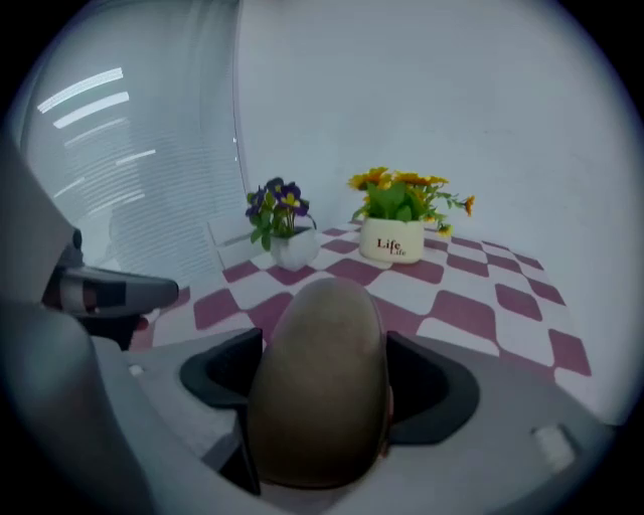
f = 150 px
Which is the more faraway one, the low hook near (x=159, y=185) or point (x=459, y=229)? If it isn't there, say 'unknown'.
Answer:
unknown
The white pot near (x=394, y=230) and point (x=301, y=154): distance, in centimetres? Digits only. If it isn't there, say 'unknown'.
Answer:
60.2
